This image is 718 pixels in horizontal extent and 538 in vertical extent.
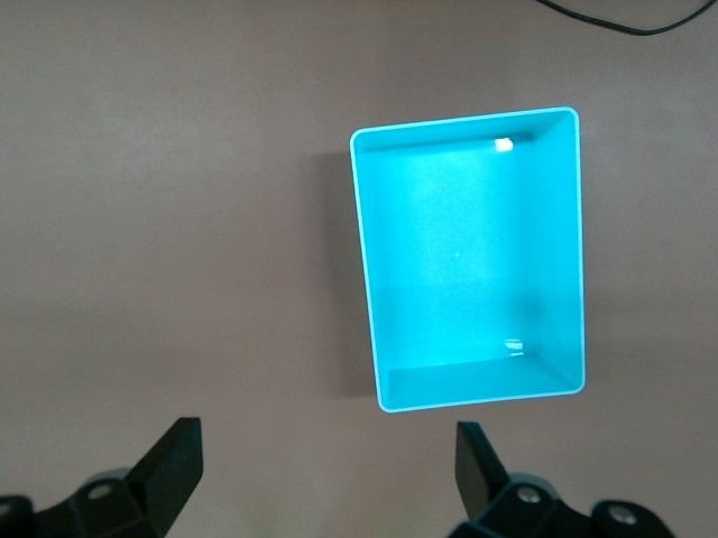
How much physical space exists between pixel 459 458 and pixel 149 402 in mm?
584

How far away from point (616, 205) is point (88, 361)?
74.5 cm

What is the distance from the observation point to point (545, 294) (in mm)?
553

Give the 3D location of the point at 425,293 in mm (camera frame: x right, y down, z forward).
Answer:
(86, 30, 582)

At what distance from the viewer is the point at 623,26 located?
1.736ft

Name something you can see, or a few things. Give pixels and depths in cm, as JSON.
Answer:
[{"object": "bin", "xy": [471, 257], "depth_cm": 57.3}]

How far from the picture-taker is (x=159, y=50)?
53.3 centimetres

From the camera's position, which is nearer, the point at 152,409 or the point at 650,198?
the point at 650,198

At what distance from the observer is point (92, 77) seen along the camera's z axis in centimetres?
53.8

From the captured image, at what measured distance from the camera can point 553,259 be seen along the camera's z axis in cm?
51.8

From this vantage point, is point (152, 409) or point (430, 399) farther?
point (152, 409)

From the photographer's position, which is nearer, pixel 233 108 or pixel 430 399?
pixel 430 399

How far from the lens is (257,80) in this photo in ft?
1.768

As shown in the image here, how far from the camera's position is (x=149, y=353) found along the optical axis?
0.596m

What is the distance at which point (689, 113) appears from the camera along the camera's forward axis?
546 millimetres

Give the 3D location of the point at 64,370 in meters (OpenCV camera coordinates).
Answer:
(-0.415, 0.139, 0.600)

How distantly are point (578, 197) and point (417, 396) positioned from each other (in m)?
0.274

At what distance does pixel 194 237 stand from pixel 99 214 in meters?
0.128
